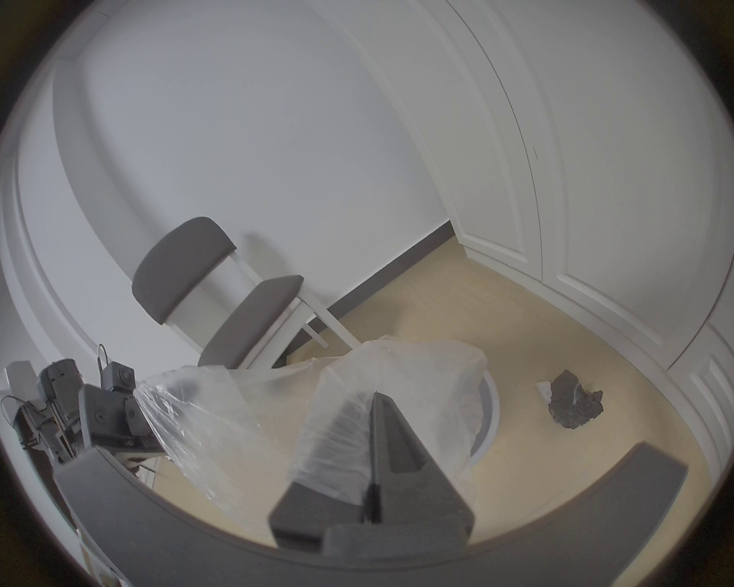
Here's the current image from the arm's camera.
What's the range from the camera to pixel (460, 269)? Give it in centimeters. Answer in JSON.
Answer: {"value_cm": 79}
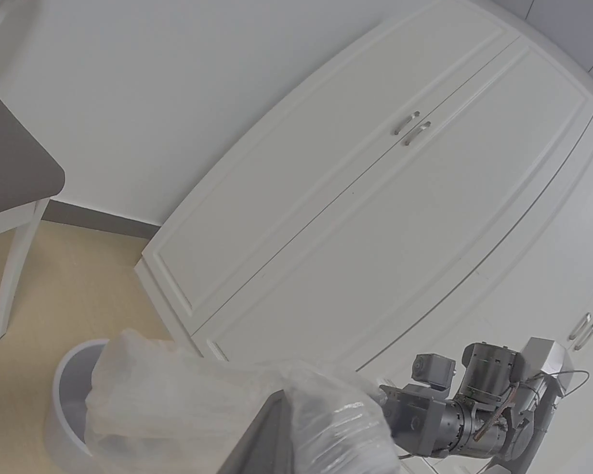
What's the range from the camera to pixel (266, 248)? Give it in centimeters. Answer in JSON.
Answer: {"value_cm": 73}
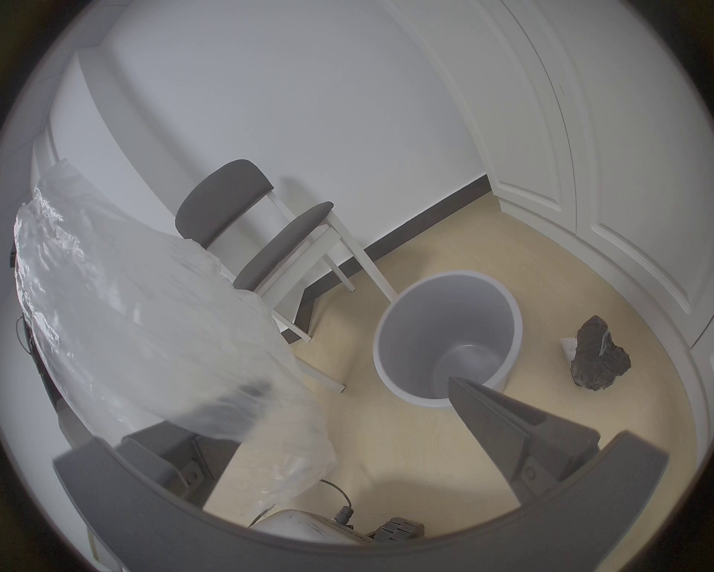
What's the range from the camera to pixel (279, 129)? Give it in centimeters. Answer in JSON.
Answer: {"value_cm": 63}
